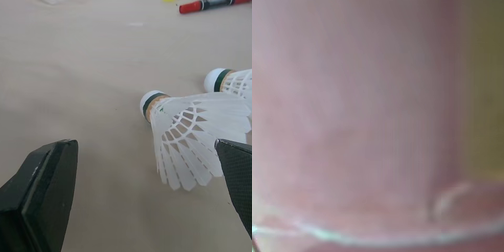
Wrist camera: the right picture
How far away from the viewer does the tube at pixel (474, 181) sit?
A. 4.1 centimetres
B. 2.6 centimetres
C. 1.7 centimetres
D. 6.6 centimetres
D.
From this vantage point, how far off is the spot at pixel (305, 41)?
A. 3.7 centimetres
B. 7.5 centimetres
B.
What's the distance from my viewpoint to the spot at pixel (348, 74)?
A. 7.3 centimetres
B. 5.1 centimetres
A.
